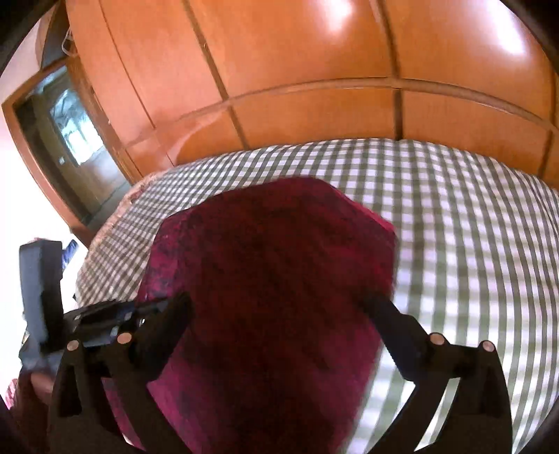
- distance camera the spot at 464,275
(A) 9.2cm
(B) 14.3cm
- (B)
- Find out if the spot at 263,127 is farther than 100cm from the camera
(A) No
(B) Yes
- (A)
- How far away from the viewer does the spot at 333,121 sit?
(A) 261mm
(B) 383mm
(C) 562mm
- (B)
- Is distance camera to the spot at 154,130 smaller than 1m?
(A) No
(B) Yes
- (B)
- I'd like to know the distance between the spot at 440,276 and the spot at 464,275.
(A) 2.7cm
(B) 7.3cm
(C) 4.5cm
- (A)
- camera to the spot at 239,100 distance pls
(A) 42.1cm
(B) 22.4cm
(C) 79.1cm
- (A)
